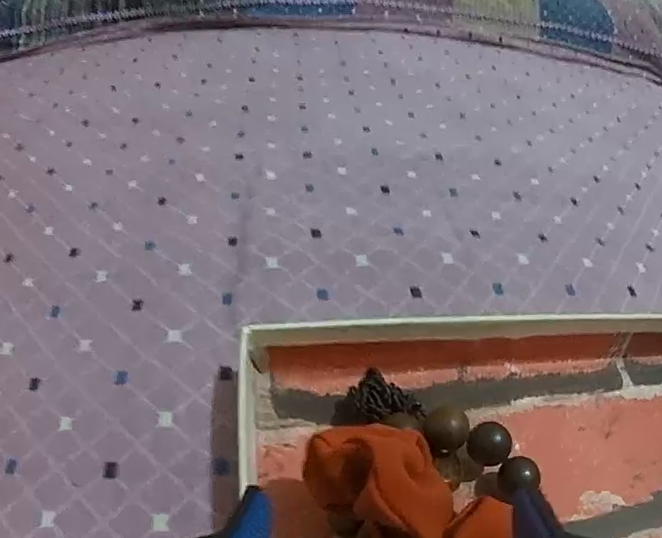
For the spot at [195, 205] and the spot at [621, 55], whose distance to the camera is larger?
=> The spot at [621, 55]
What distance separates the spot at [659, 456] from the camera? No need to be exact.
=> 21 cm
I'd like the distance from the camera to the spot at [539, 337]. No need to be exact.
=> 24 cm
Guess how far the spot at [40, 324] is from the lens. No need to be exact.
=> 25 cm
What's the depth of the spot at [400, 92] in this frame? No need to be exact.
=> 52 cm
